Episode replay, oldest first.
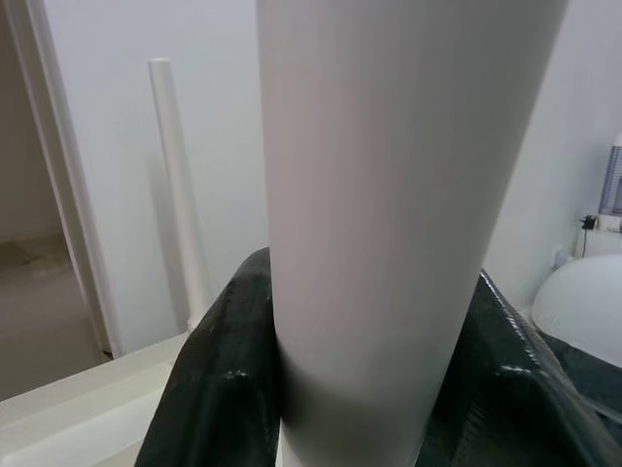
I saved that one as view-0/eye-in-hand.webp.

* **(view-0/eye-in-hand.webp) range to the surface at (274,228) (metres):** 0.056
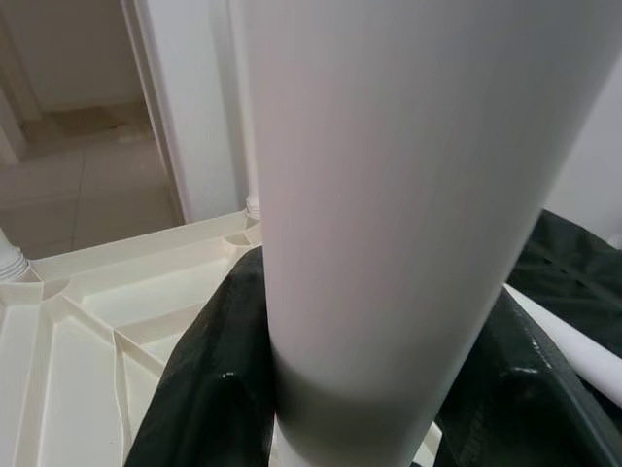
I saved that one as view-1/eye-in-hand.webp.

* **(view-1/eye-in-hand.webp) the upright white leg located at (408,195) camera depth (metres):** 0.049
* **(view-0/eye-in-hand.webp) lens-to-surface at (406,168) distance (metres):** 0.052
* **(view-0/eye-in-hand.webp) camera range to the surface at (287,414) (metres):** 0.067
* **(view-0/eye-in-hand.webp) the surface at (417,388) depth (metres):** 0.060
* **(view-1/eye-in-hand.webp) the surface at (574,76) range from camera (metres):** 0.042
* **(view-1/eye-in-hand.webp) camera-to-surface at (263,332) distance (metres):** 0.062
